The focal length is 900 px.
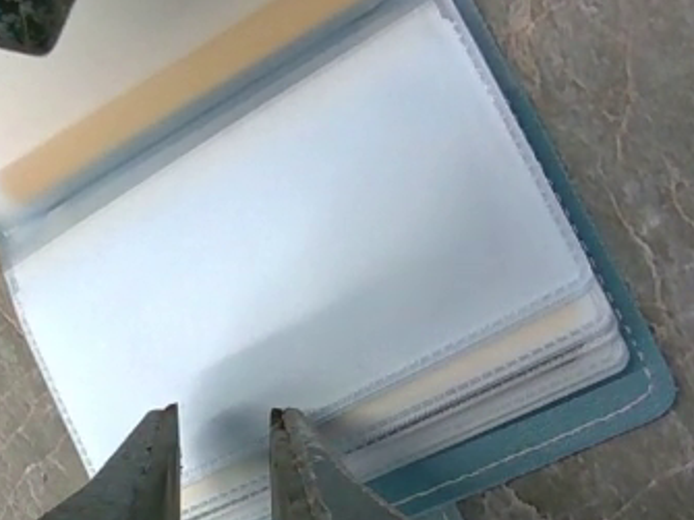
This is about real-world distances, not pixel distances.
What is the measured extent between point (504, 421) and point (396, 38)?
0.066m

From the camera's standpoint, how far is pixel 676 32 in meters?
0.153

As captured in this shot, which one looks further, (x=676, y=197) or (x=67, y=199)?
(x=67, y=199)

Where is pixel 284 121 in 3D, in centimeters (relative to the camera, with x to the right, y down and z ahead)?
(-1.1, -2.4, 15.8)

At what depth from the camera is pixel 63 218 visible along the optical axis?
17.2 centimetres

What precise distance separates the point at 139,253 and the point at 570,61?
0.082 meters

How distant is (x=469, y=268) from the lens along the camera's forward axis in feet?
0.488

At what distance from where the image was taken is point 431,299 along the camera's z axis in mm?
150

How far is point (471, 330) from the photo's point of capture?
14.8cm

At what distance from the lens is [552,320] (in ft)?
0.482

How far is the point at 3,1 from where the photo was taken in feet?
0.383

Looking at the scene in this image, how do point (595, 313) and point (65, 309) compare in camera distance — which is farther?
point (65, 309)

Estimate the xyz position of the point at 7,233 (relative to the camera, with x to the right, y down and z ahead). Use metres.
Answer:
(-0.070, -0.006, 0.180)

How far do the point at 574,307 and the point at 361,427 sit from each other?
40 mm

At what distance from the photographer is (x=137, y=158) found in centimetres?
16.7

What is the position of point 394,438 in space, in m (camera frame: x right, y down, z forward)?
(0.008, 0.030, 0.151)

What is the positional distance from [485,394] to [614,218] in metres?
0.036

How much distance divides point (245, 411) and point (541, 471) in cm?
5.2

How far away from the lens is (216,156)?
0.530ft

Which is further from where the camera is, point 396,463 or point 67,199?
point 67,199

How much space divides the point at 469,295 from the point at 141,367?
6.1cm
